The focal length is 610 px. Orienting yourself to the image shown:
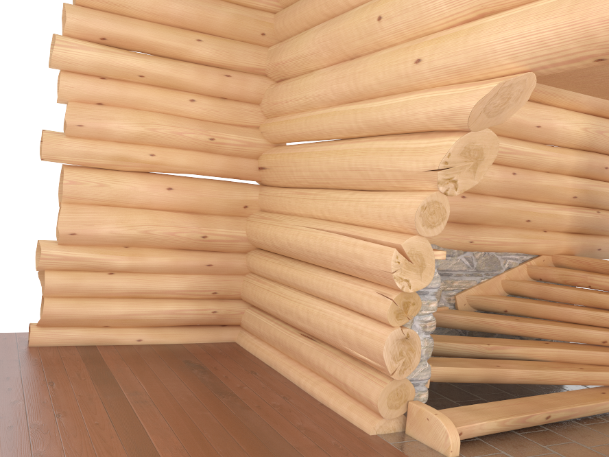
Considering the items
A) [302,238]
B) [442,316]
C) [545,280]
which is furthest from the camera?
[545,280]

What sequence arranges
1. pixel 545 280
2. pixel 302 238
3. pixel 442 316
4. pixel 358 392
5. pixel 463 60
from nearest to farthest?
pixel 463 60 → pixel 358 392 → pixel 302 238 → pixel 442 316 → pixel 545 280

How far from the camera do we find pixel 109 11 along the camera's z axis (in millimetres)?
6606

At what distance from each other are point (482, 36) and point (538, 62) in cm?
47

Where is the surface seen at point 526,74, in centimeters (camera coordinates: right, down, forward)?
(140, -97, 383)

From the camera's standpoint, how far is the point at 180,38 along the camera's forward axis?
270 inches

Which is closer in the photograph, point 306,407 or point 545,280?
point 306,407

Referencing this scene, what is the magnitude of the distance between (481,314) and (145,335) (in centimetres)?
381

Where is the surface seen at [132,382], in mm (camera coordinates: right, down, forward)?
(-1589, 1425, 5629)

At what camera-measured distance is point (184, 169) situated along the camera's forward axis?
7.15 m

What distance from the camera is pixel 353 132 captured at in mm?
5628

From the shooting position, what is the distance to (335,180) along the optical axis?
588 centimetres

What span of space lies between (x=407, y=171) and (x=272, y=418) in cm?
230

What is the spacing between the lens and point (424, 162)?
4.62 meters

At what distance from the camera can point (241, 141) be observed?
7.28m

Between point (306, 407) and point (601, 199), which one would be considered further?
point (601, 199)

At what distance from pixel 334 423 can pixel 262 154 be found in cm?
359

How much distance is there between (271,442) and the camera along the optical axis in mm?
4525

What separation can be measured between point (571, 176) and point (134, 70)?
530 cm

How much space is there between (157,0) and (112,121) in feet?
4.60

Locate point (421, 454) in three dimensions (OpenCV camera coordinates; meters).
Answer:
(0.88, 1.70, 4.53)

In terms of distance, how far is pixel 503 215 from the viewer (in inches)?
268

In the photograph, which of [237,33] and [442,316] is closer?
[442,316]
